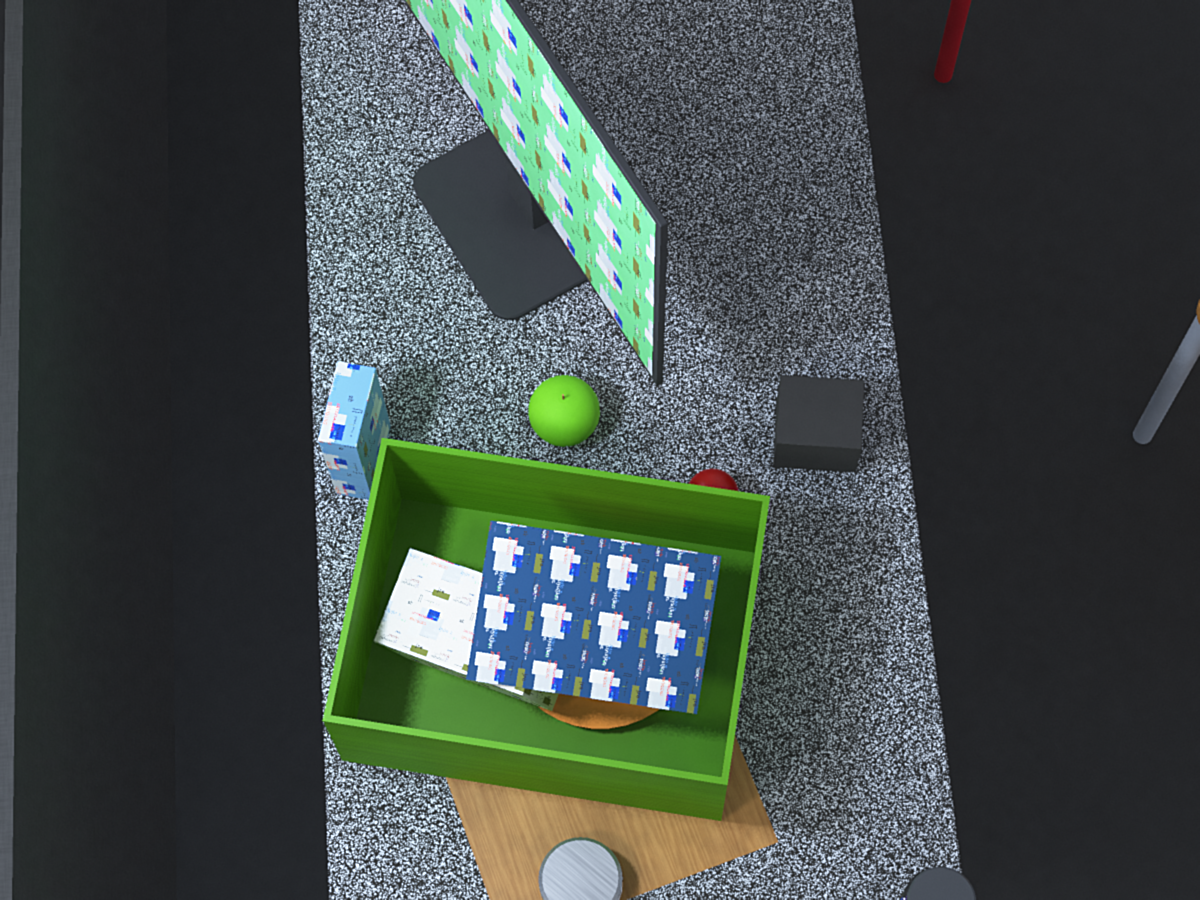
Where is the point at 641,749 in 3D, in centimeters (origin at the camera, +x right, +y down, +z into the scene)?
(4.3, 31.3, 252.1)

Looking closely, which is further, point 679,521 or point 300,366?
point 300,366

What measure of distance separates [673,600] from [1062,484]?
123.9 centimetres

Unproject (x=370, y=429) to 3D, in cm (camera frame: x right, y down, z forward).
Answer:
(-24.1, -2.2, 253.3)

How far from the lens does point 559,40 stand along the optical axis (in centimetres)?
282.2

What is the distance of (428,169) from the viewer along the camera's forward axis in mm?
2753

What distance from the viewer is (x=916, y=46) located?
3.75 metres

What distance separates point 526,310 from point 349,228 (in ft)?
0.75

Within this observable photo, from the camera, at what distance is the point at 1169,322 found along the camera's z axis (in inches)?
141.16

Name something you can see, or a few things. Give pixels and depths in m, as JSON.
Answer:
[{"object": "monitor", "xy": [539, 181], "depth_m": 2.518}, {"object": "book", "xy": [593, 617], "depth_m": 2.412}]

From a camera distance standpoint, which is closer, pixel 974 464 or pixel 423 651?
pixel 423 651

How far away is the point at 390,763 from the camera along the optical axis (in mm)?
2497

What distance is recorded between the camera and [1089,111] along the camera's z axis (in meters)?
3.71

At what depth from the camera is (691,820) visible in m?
2.50

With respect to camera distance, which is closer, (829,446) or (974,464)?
(829,446)

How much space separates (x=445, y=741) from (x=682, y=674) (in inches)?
9.74

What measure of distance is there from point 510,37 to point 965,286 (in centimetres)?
145.6

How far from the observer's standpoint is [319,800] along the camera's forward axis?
3.35 metres
